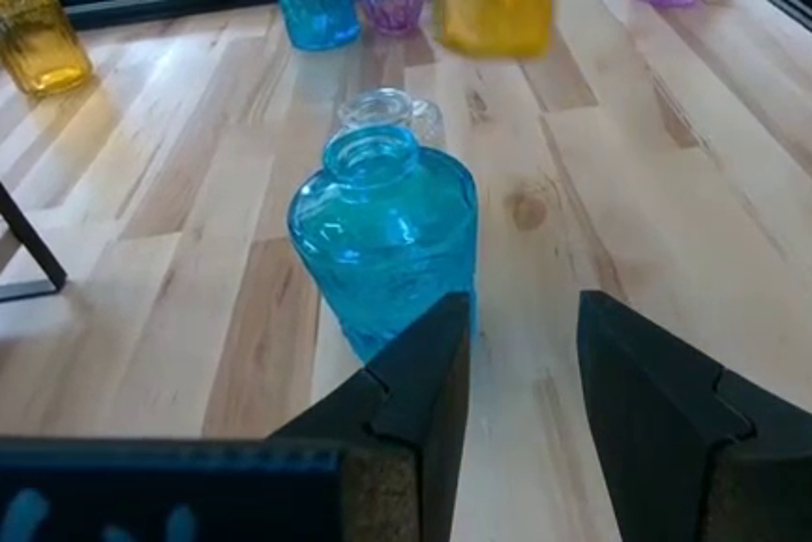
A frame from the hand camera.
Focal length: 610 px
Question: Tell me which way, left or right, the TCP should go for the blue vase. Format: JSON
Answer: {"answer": "left"}

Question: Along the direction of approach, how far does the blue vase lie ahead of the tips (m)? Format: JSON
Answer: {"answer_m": 0.09}

